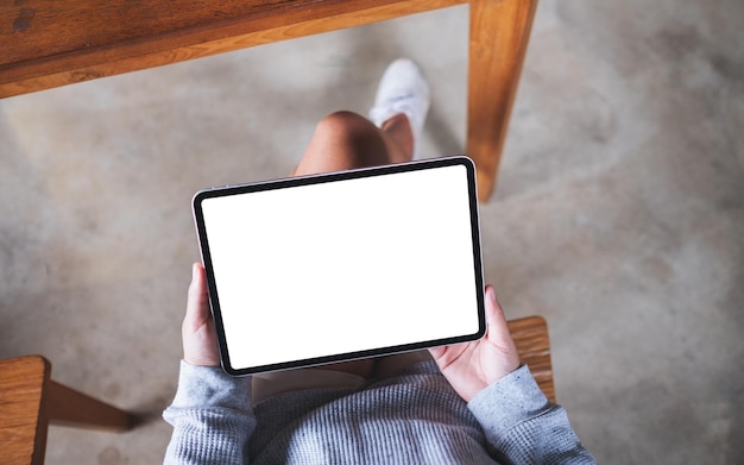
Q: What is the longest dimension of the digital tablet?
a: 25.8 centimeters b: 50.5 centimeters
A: a
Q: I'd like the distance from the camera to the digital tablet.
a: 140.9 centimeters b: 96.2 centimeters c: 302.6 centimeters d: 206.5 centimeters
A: b
